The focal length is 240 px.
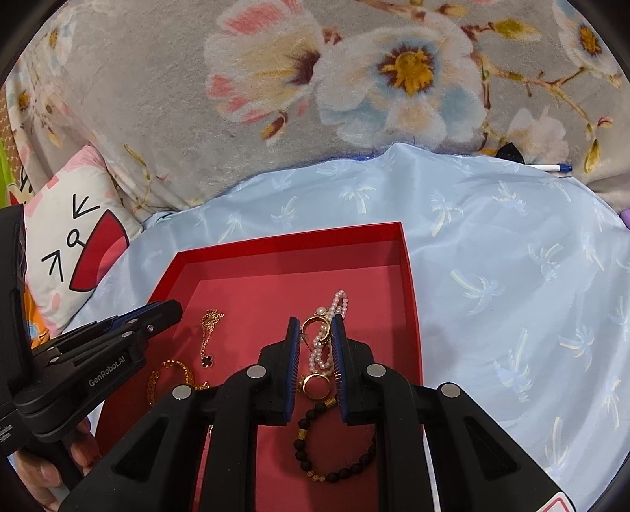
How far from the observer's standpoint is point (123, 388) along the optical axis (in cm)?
15.0

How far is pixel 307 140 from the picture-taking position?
31.7cm

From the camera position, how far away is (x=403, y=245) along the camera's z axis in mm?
168

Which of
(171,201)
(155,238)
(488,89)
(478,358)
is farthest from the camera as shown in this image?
(171,201)

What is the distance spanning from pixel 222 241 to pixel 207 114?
0.20 meters

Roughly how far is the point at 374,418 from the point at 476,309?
0.14 metres

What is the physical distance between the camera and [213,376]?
184mm

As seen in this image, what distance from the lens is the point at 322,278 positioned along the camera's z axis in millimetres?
229

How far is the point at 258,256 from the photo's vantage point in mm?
234

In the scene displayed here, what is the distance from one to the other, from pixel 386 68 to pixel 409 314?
26.7 cm

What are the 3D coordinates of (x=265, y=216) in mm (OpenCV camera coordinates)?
(-65, -60, 298)

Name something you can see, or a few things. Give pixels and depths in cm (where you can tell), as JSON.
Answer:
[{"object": "gold hoop earring", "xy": [315, 326]}, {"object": "pearl bracelet", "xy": [328, 350]}, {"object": "shallow red tray", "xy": [291, 241], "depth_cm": 21.5}, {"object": "blue palm-print cloth", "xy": [512, 276], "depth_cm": 16.0}, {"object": "dark clover pendant", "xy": [206, 360], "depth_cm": 19.6}, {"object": "pen", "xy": [551, 167]}]

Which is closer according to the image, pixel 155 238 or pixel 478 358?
pixel 478 358

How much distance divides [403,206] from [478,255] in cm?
9.1

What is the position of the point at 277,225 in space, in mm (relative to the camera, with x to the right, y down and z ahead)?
(-45, -46, 279)

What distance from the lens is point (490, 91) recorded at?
0.19 m

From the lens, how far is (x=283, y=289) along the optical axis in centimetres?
23.3

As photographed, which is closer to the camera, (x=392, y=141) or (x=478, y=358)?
(x=478, y=358)
